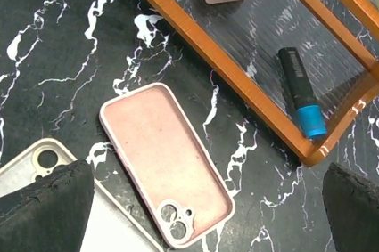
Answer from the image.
If the hand keeps moving straight where it points, how far until the fingertips are level with the pink case located at x=166, y=161? 0.124 meters from the fingertips.
Which way to the pink case located at x=166, y=161 from the tool tip, left or right? Left, no doubt.
